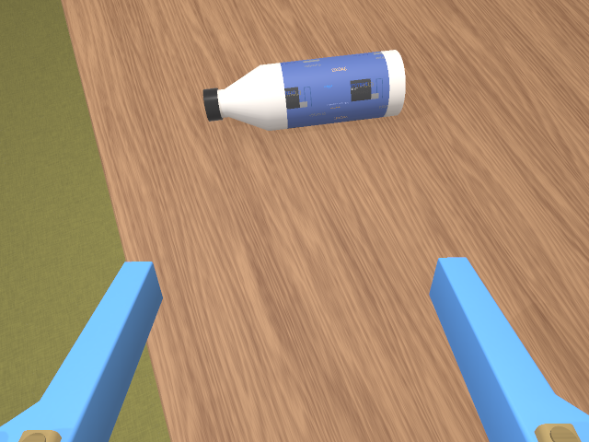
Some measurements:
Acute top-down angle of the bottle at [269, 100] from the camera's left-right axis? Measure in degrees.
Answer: 8
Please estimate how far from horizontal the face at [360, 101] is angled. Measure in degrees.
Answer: 65
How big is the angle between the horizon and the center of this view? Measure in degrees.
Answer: 67
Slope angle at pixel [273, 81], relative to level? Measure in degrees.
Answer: 13
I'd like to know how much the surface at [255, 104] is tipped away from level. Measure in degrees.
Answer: 54
